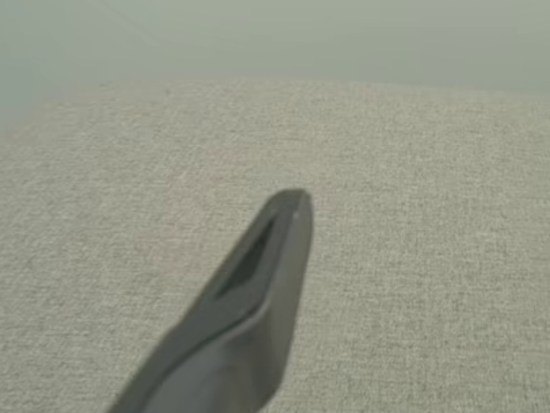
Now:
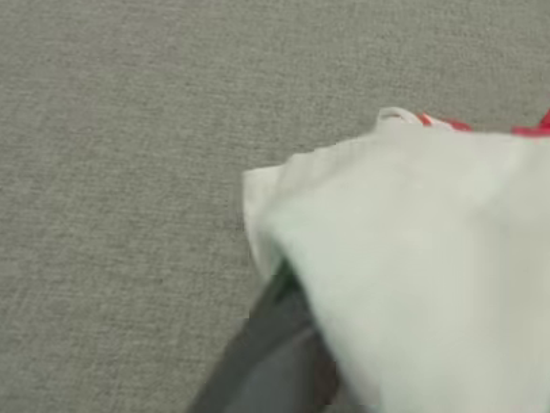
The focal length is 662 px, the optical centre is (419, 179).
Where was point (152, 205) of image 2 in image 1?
[335, 405]
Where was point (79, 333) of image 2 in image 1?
out of view
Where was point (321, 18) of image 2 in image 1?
[442, 217]
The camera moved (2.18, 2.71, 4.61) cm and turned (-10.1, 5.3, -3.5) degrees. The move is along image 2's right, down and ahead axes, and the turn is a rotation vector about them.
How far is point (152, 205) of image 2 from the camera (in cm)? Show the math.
Same point in image 1: (335, 405)
Lens distortion: small
Without the rotation = (335, 405) rotated by (10.1, -5.3, 3.5) degrees = (267, 276)
Disparity in x = 267 - 152 = 115 px
Pixels from centre = 267 - 419 = -152 px
Depth = (focal length * move right - pixels from centre * move ahead) / disparity = (662 * 2.18 - (-152) * 4.61) / 115 = (1443.16 - (-700.72)) / 115 = 2143.88 / 115 = 18.6 cm
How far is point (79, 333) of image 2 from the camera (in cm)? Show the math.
Same point in image 1: out of view, so can't triangulate
Depth by eye ~ 15.6 cm
